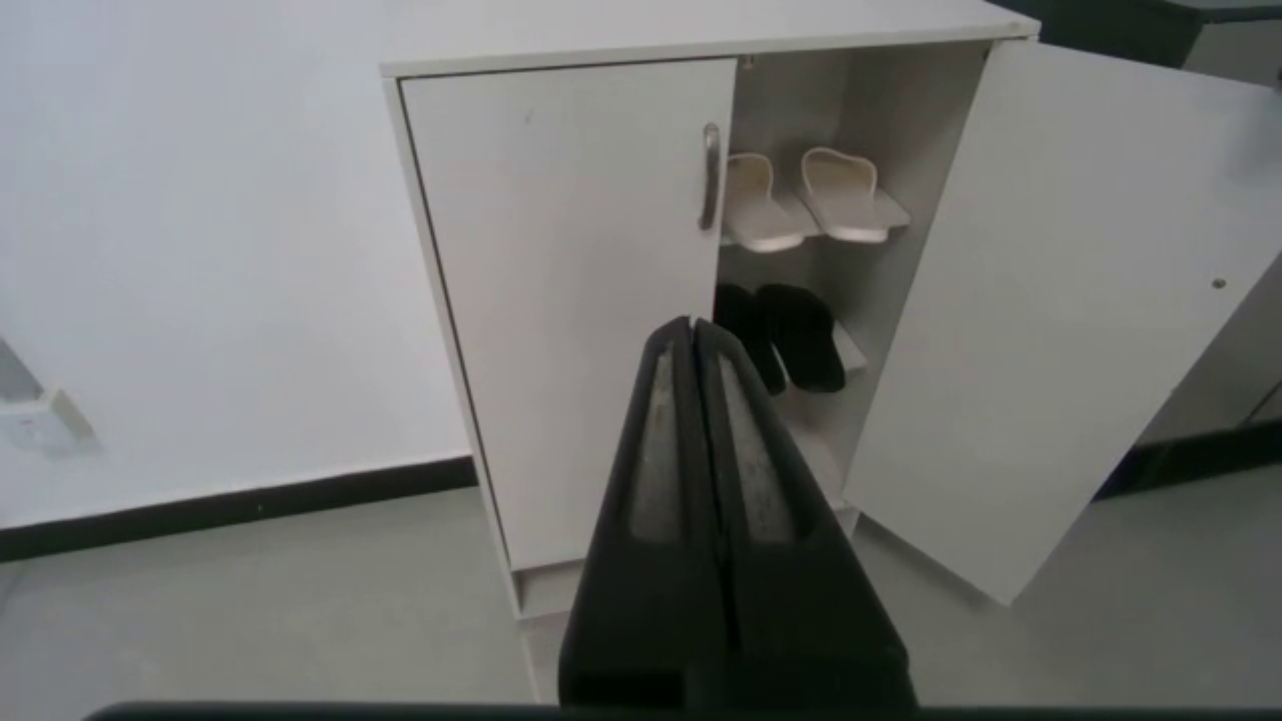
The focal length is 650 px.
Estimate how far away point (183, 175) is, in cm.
80.3
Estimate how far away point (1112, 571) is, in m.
1.15
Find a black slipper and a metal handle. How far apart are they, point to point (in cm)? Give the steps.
Black slipper: at (798, 319), depth: about 98.7 cm
Metal handle: at (710, 129), depth: about 57.9 cm
Offset across the image: about 22.9 cm
Depth offset = 98.7 - 57.9 = 40.8 cm
Straight-line distance = sqrt(offset across the image^2 + depth offset^2) = sqrt(22.9^2 + 40.8^2) = 46.8 cm
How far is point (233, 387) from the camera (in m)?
1.01
